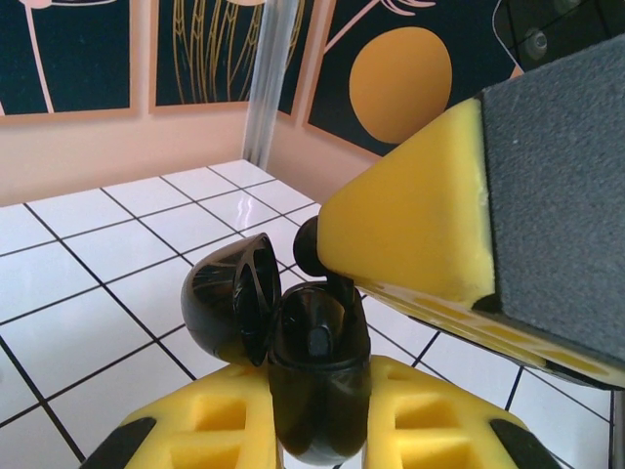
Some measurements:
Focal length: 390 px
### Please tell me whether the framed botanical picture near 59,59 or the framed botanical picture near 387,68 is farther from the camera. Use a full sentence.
Between the framed botanical picture near 387,68 and the framed botanical picture near 59,59, the one that lies farther from the camera is the framed botanical picture near 387,68.

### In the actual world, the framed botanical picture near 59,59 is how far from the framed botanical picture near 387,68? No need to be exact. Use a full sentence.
distance from the framed botanical picture near 59,59 to the framed botanical picture near 387,68 is roughly 46 cm

